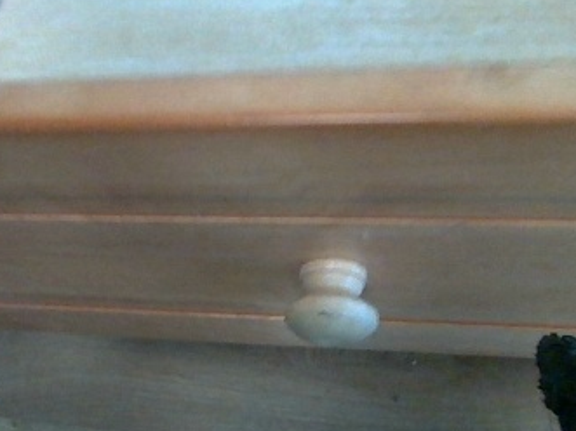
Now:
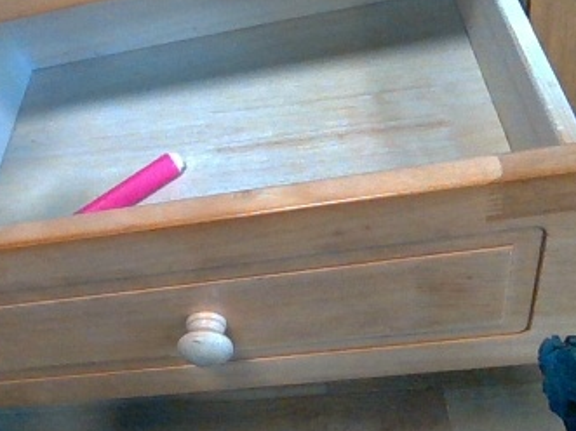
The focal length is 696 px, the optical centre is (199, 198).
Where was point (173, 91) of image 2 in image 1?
out of view
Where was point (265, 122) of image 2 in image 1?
out of view
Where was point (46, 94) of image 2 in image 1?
out of view
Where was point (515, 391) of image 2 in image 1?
out of view
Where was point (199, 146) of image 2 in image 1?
out of view
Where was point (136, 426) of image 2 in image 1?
hidden
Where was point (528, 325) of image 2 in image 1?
out of view
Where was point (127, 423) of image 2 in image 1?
hidden
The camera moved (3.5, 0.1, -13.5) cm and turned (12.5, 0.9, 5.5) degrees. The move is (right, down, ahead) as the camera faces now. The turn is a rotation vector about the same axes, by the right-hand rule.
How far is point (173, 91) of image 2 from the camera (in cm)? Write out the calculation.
Match in image 1: out of view, so can't triangulate
Estimated depth ~ 50.2 cm
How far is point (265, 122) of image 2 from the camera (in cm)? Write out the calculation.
Match in image 1: out of view, so can't triangulate
Estimated depth ~ 45.3 cm
